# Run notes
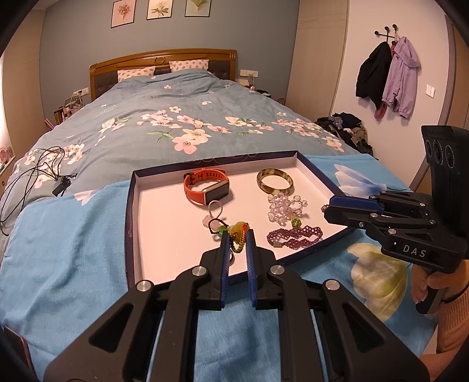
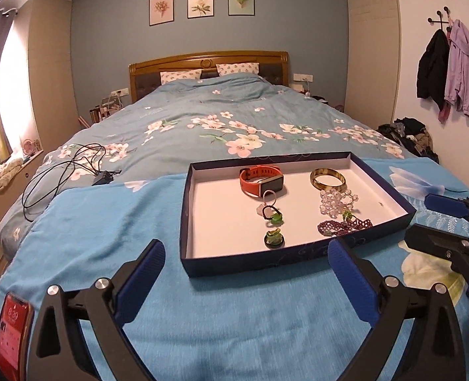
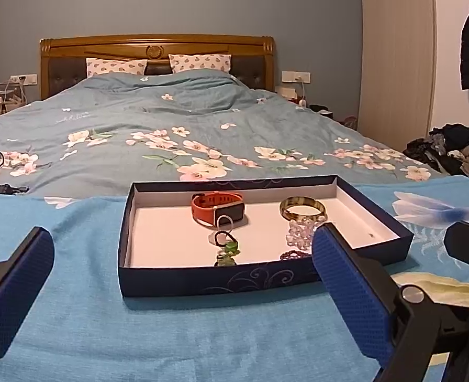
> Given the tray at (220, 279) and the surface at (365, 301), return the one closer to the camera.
The surface at (365, 301)
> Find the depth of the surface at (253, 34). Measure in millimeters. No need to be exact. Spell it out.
Two thousand two hundred ninety-five millimetres
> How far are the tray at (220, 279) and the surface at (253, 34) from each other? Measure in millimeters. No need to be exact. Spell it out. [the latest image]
Two thousand four hundred two millimetres
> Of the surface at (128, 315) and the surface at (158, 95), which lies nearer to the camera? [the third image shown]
The surface at (128, 315)
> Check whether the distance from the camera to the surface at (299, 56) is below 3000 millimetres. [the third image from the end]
Yep
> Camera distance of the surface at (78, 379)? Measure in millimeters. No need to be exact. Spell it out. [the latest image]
One hundred sixty-nine millimetres
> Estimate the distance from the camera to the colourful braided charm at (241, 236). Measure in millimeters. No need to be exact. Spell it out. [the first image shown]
One hundred twenty-four millimetres
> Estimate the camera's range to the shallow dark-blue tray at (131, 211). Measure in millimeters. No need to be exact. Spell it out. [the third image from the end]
One hundred ninety-two millimetres
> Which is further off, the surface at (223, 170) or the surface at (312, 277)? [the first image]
The surface at (223, 170)
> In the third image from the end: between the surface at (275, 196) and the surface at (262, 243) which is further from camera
The surface at (275, 196)
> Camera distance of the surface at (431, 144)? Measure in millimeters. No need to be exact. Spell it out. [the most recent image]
One thousand five hundred ninety-one millimetres
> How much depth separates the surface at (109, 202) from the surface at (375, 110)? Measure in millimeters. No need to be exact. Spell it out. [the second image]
One thousand four hundred twelve millimetres
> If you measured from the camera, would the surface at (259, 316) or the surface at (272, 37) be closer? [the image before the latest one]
The surface at (259, 316)
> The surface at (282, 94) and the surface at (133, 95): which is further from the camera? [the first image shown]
The surface at (282, 94)
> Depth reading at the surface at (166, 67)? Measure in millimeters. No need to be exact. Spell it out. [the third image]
Two thousand one hundred twenty-nine millimetres
